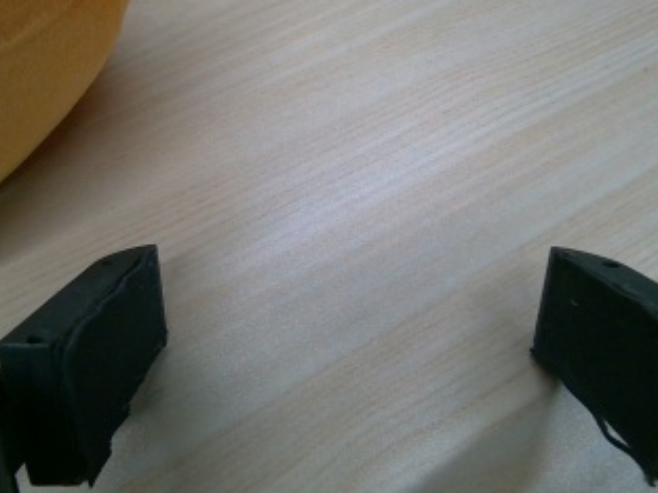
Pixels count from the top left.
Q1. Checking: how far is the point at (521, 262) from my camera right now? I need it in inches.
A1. It's 4.6 inches away.

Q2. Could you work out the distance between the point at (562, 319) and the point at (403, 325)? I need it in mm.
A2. About 34 millimetres, straight-line.

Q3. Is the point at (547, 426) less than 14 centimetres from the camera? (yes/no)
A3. yes

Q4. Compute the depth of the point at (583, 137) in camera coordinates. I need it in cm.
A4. Its depth is about 13.4 centimetres.

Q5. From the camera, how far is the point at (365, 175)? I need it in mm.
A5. I'd estimate 126 millimetres.

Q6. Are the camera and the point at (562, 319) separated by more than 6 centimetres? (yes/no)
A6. yes

